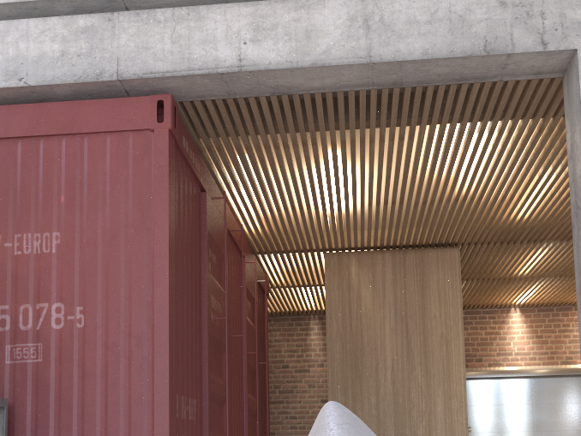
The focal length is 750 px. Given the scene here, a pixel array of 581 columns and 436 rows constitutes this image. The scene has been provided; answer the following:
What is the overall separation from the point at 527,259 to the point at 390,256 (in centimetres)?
194

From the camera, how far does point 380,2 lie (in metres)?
4.81

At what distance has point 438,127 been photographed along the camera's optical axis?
242 inches

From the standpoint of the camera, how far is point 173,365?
4473 mm

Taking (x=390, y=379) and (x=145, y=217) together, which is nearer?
(x=145, y=217)

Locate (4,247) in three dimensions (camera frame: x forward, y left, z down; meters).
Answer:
(4.71, 1.76, 0.18)

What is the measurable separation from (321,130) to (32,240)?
215 cm

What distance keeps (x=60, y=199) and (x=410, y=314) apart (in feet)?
14.6

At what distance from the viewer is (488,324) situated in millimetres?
11924

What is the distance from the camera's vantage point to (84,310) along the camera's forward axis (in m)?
4.54

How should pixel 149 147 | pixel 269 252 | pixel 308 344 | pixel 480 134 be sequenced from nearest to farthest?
pixel 149 147 → pixel 480 134 → pixel 269 252 → pixel 308 344

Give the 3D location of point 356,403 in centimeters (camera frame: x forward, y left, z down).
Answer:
(788, -71, 196)

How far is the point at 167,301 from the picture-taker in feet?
14.7

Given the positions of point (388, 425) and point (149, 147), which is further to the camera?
point (388, 425)

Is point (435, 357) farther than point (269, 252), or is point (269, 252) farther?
point (269, 252)

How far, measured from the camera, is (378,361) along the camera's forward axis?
26.2ft

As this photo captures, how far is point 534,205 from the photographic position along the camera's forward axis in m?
7.30

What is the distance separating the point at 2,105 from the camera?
4975 millimetres

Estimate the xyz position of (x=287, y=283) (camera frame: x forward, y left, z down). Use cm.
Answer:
(1009, 4, 87)

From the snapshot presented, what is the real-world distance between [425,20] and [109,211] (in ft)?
7.22

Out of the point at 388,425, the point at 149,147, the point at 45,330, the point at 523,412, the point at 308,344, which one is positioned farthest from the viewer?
the point at 308,344

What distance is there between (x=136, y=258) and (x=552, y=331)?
8941 millimetres

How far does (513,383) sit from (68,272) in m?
8.40
